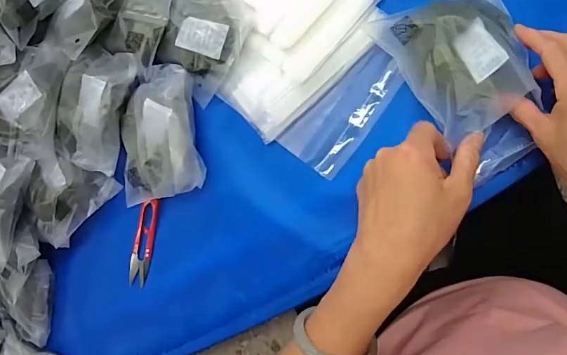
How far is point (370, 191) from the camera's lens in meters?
0.306

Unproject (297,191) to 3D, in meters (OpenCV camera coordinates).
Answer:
(0.012, 0.012, 0.388)

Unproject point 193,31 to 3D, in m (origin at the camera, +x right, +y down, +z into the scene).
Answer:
(-0.088, -0.138, 0.390)

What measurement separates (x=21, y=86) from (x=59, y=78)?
0.045 metres

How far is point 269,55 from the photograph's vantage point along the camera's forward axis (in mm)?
399

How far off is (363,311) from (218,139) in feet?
0.709

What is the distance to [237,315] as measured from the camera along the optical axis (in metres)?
0.410

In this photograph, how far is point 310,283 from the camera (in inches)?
15.37

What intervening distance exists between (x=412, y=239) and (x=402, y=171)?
0.153ft

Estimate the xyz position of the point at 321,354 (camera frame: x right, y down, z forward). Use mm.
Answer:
(26, 135, 308)

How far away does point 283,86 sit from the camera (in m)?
0.388

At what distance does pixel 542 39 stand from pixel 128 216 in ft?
1.373

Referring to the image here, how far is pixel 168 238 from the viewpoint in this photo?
1.403 ft

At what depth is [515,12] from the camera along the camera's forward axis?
1.082 feet

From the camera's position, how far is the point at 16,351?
1.524ft

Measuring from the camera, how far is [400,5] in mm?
358

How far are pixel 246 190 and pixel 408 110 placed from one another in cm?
16.6
